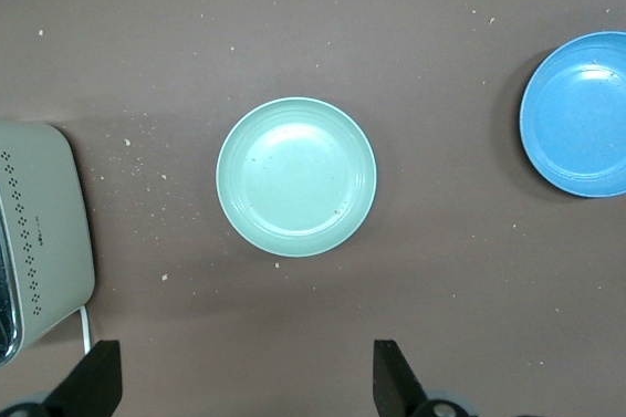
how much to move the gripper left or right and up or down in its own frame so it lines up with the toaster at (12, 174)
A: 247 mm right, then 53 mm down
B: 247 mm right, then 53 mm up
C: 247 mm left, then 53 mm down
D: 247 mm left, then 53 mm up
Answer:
D
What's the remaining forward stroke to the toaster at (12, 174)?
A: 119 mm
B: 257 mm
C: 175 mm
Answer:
B
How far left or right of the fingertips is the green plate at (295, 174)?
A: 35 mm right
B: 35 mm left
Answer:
A
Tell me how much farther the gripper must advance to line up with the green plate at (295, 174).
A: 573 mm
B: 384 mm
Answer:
B
